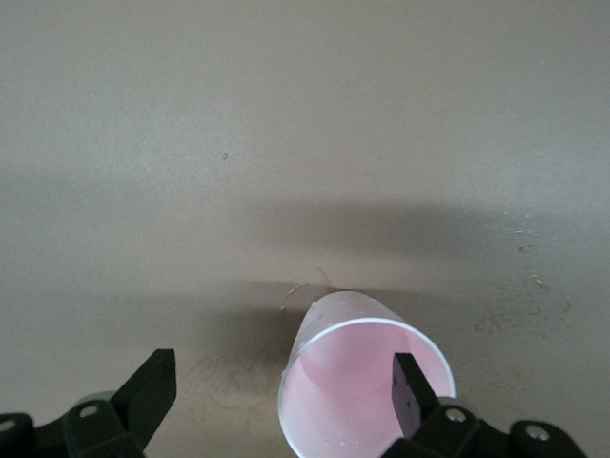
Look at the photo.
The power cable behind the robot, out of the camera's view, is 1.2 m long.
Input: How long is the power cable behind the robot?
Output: 1.2 m
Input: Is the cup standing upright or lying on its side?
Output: Lying on its side
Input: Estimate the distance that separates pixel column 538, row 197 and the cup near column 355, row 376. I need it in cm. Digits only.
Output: 16.3
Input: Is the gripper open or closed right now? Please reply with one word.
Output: Open
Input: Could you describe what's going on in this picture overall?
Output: A cup with a pink interior lies on a plain greyish surface marked with a few stains and specks. Two black gripper fingers reach in from the bottom corners, and the right one extends into the mouth of the cup. Nothing else is sitting on the surface.
